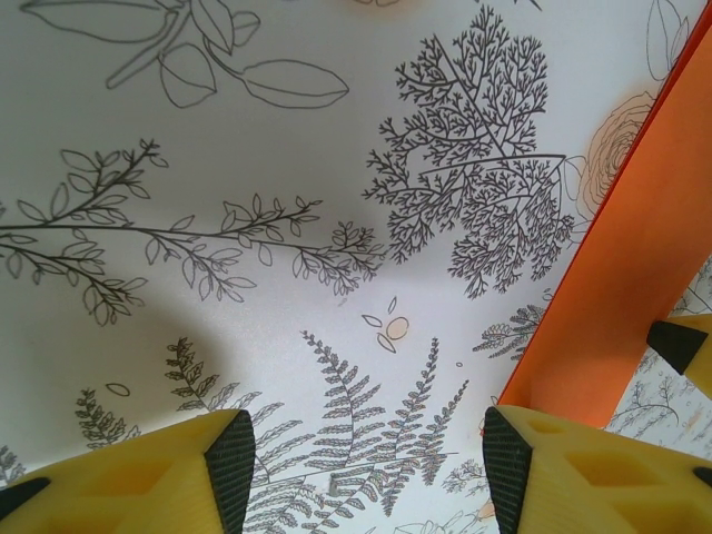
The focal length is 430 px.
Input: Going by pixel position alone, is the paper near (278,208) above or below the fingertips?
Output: above
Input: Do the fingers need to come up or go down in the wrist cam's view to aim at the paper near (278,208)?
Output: up
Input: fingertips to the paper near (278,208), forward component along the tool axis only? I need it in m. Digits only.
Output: 0.015
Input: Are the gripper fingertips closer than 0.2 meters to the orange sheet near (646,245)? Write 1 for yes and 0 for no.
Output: 1
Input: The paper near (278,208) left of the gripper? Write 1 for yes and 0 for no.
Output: 1
